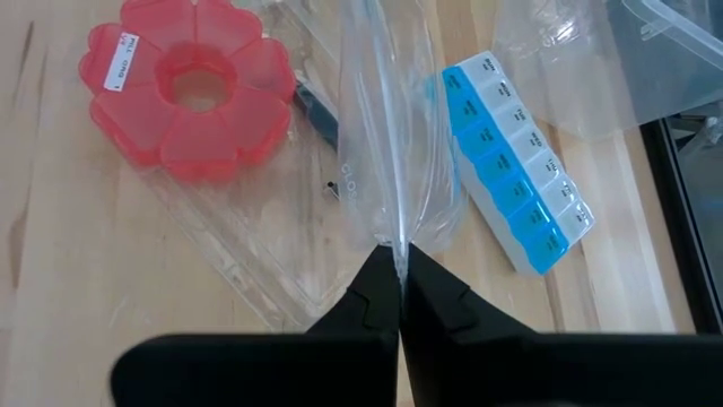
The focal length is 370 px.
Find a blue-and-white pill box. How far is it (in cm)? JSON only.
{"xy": [514, 170], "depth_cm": 31.2}
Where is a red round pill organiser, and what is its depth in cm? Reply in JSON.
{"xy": [186, 84], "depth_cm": 25.0}
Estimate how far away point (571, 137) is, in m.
0.396
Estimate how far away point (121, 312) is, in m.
0.216
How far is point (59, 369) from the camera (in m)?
0.200
